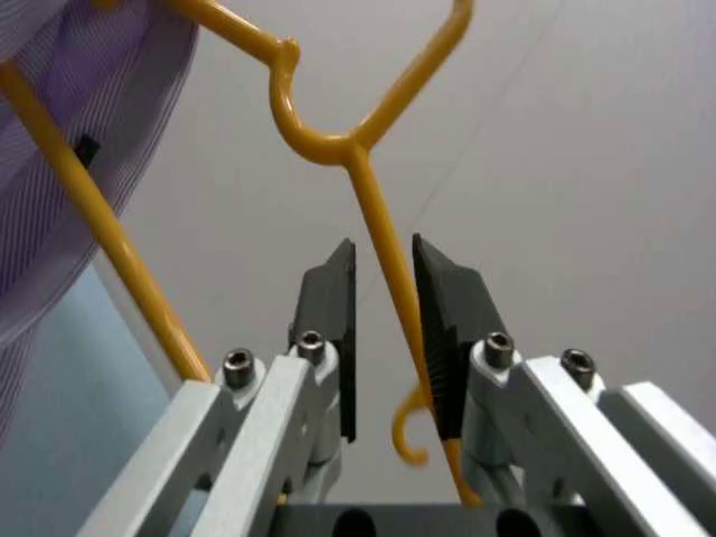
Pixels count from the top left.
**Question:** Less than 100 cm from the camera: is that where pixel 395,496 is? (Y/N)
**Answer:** Y.

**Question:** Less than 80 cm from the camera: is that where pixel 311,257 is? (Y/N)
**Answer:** Y.

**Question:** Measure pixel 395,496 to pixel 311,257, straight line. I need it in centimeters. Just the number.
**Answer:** 33.2

